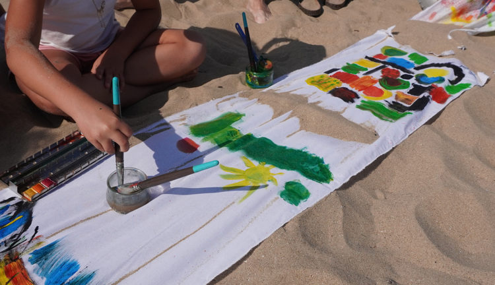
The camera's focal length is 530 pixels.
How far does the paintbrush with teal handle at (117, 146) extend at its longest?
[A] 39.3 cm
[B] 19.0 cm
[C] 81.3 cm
B
